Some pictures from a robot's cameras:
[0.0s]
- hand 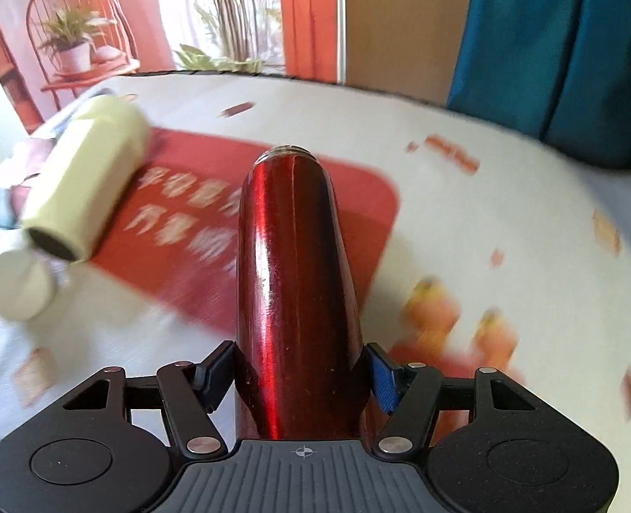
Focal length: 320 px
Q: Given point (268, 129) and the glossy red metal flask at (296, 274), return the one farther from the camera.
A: The more distant is point (268, 129).
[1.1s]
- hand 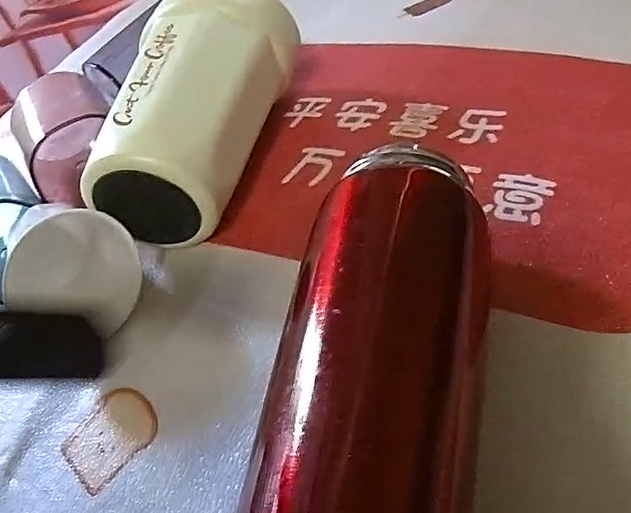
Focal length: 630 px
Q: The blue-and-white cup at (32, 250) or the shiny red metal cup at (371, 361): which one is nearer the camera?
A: The shiny red metal cup is nearer.
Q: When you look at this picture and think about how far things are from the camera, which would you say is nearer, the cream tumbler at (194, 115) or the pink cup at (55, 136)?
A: The cream tumbler sits closer.
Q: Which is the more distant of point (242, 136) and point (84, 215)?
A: I'd go with point (242, 136).
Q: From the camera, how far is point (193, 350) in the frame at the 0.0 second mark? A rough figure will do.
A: Point (193, 350) in the frame at the 0.0 second mark sits about 7 in away.
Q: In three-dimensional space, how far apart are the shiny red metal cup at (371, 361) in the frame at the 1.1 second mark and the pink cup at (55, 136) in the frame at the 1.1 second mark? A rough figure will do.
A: Somewhere around 11 in.
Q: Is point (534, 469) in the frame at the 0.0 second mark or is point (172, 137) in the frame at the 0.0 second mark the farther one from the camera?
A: Point (172, 137) in the frame at the 0.0 second mark is farther.
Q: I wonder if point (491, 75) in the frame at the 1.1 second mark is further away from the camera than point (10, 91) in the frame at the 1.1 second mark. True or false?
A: False.
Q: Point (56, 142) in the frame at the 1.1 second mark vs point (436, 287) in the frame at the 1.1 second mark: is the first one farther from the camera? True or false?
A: True.
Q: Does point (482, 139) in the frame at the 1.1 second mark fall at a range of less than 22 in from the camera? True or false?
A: True.
